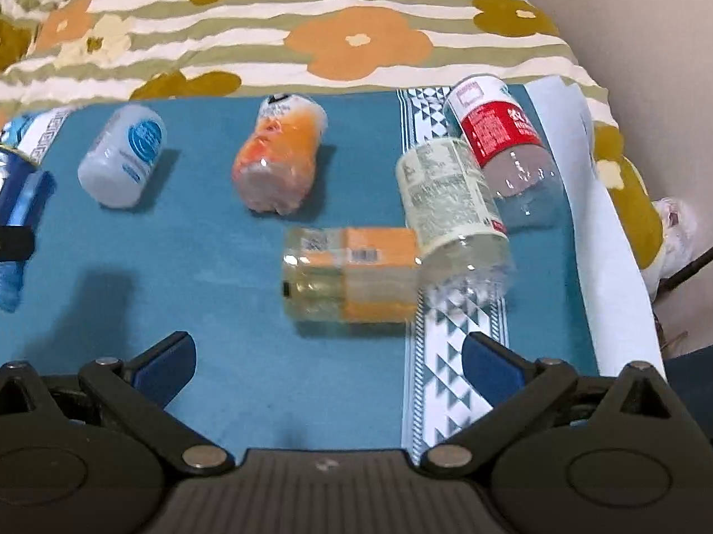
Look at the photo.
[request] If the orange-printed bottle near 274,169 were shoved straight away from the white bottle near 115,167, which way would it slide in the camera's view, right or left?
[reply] Right
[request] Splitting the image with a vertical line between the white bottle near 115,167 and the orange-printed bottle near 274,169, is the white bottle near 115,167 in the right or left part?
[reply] Left
